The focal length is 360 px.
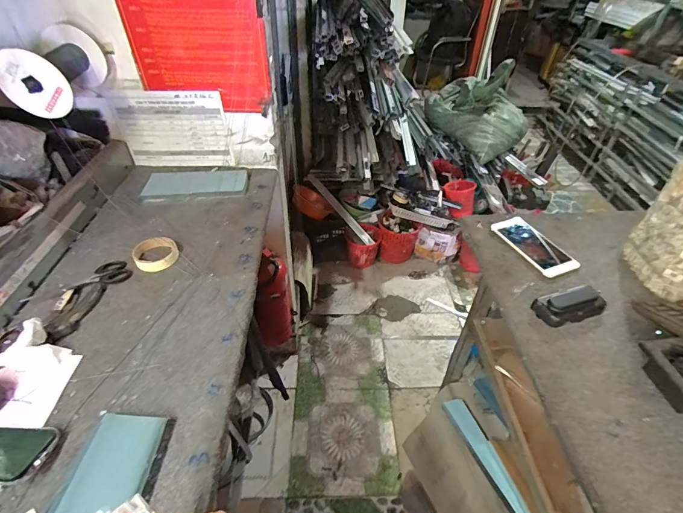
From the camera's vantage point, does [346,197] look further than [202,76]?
Yes

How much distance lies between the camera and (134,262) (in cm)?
74.7

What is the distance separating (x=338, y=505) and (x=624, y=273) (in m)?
1.133

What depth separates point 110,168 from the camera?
0.905 m

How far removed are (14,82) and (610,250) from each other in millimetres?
1151

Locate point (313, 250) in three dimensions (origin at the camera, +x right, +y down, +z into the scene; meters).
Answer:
(-0.162, -0.036, 2.102)

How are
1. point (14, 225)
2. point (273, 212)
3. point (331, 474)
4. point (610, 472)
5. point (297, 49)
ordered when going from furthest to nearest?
point (297, 49), point (331, 474), point (273, 212), point (14, 225), point (610, 472)

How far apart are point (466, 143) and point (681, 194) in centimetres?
162.7

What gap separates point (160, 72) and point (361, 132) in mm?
1183

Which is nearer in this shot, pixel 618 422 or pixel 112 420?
pixel 618 422

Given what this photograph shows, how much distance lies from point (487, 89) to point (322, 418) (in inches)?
73.88

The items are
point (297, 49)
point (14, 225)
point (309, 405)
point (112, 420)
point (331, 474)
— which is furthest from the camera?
point (297, 49)

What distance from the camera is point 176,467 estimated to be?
1.581 ft

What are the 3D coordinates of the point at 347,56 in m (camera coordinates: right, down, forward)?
(0.027, -0.866, 1.553)

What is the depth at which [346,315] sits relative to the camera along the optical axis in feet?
5.932

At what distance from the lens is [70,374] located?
581mm

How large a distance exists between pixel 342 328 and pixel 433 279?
59.9 cm

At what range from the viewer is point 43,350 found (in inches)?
22.77

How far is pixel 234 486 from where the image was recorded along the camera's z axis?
3.865ft

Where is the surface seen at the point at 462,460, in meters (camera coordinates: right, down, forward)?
(0.298, 0.503, 0.884)

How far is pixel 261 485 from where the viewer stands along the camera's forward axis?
1.240 meters

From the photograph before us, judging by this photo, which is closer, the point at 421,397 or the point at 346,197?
the point at 421,397

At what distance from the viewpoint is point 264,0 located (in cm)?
80.2
